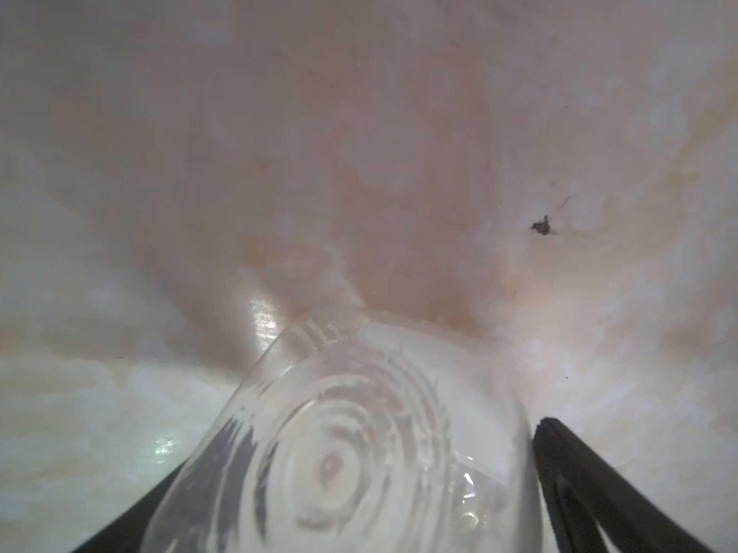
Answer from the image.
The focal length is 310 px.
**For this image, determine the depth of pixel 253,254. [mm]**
93

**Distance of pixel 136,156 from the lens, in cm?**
7.7

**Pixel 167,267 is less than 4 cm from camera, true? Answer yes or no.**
no

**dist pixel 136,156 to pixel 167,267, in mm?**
28

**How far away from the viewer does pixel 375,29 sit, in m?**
0.072

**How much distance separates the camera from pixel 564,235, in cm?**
10.9

